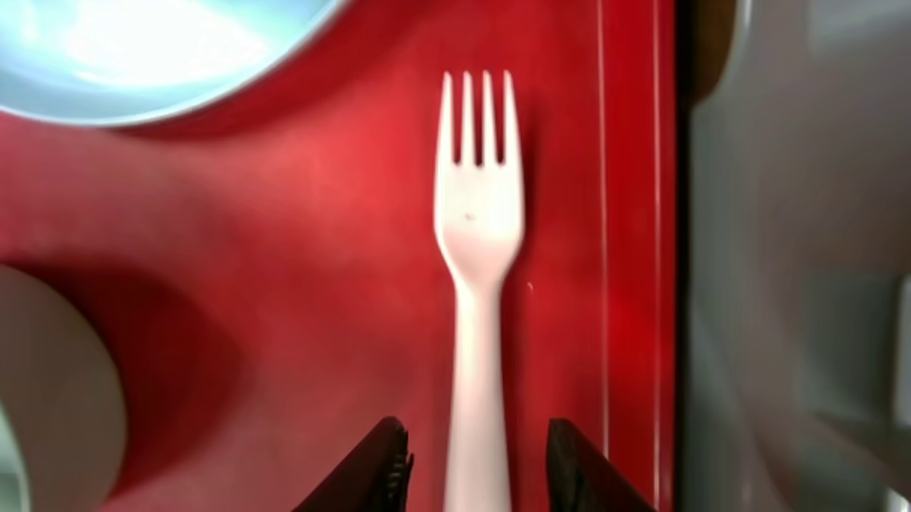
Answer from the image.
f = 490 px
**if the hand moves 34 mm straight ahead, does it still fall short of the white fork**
Yes.

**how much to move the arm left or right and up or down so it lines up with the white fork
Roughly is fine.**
Right: 0 mm; up: 30 mm.

